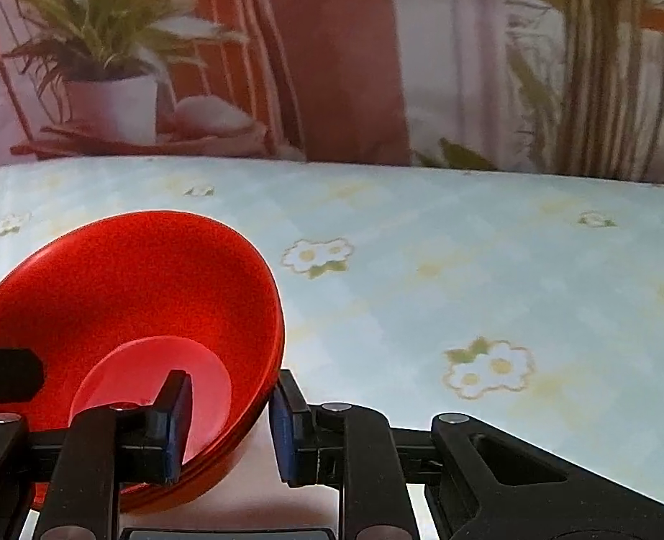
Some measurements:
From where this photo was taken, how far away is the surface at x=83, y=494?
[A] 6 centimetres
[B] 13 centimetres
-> [A]
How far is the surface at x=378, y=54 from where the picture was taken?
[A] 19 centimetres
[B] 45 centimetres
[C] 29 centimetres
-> [B]
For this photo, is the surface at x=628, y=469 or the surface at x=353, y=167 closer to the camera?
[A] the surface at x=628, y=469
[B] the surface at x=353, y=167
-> [A]
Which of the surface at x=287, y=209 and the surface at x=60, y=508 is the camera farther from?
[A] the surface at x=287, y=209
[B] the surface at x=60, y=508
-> [A]
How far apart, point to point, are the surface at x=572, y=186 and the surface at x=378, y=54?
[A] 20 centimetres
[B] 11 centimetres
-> [A]
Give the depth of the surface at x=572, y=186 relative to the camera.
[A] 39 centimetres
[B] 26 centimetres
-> [A]
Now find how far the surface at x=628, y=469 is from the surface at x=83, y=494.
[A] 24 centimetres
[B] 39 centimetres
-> [A]
